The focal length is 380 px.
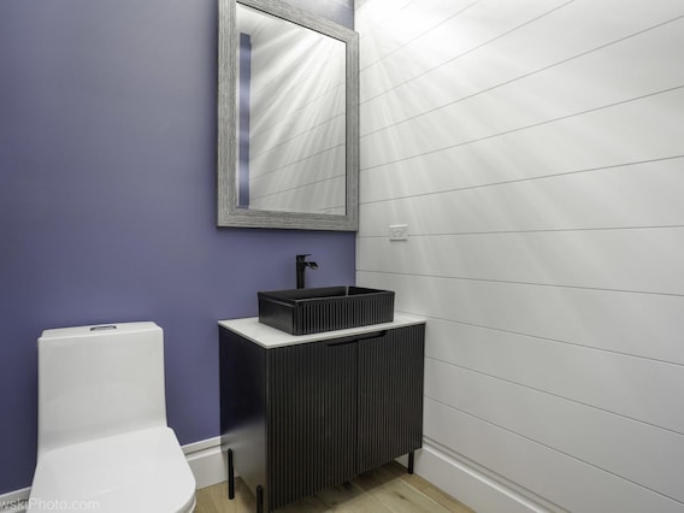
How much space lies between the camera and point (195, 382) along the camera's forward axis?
1.69m

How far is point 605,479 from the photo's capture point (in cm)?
120

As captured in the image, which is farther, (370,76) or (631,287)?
(370,76)

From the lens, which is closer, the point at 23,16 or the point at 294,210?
the point at 23,16

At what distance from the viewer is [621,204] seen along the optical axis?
1.15 metres

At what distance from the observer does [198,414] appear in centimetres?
170

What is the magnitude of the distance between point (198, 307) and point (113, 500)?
839 millimetres

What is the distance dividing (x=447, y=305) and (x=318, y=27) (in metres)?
1.58

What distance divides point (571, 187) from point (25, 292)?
194 centimetres

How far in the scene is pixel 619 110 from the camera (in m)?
1.15

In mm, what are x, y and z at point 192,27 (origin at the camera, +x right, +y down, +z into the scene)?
(-662, -1011, 1644)

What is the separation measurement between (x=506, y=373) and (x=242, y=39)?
185cm

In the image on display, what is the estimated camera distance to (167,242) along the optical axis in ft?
5.27

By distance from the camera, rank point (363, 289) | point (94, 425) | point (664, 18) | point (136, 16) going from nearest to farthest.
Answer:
point (664, 18) → point (94, 425) → point (136, 16) → point (363, 289)

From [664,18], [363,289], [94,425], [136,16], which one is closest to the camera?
[664,18]

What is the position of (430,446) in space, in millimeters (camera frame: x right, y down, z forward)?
(419, 902, 1801)

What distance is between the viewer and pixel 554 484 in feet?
4.36

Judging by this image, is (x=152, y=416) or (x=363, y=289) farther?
(x=363, y=289)

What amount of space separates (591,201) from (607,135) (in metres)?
0.20

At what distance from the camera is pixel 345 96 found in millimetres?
2118

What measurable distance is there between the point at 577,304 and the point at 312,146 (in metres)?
1.41

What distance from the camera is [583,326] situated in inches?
49.3

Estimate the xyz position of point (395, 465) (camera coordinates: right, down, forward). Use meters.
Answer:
(0.27, 1.06, 1.92)
